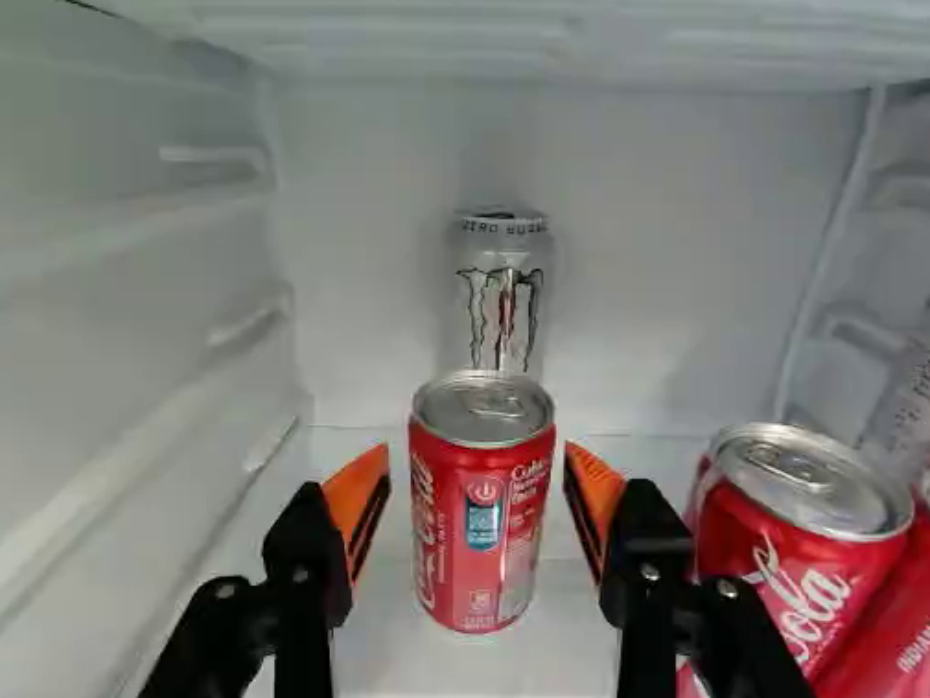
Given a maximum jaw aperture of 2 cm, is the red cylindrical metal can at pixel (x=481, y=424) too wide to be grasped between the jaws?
yes
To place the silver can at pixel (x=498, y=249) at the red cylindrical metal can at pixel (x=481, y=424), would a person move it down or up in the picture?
down
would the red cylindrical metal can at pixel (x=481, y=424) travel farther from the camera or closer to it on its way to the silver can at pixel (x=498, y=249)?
farther
